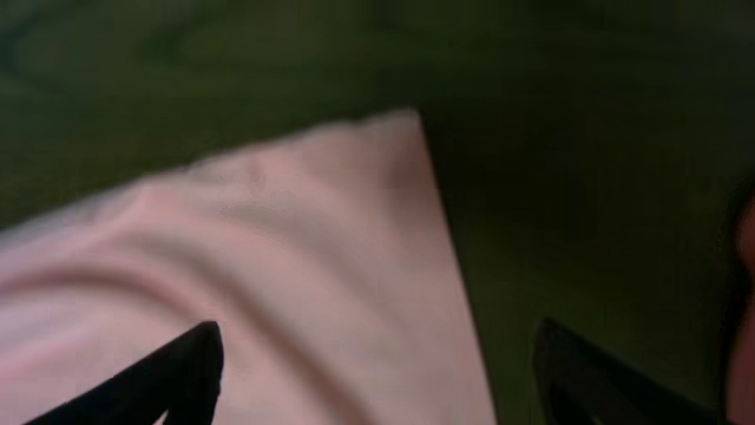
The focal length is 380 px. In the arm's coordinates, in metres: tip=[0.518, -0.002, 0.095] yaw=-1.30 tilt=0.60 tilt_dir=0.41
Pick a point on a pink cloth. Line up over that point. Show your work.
Pink cloth: pixel (281, 241)
Going straight down, the gripper lands at: (393, 313)
Offset right in the image ≈ -0.059 m
Offset up in the image ≈ 0.036 m
Image right, in the arm's axes = (cos(yaw), sin(yaw)) = (cos(-1.30), sin(-1.30)) = (0.267, -0.964)
Image up, in the arm's axes = (-sin(yaw), cos(yaw)) = (0.964, 0.267)
Move = offset right * image right + offset up * image up = -0.059 * (0.267, -0.964) + 0.036 * (0.964, 0.267) = (0.019, 0.066) m
Goal = tip + move = (0.518, -0.002) + (0.019, 0.066) = (0.537, 0.064) m
Distance to move = sqrt(0.019^2 + 0.066^2) = 0.069 m
Already lined up (within 0.02 m)? 0.069 >= 0.02, so no
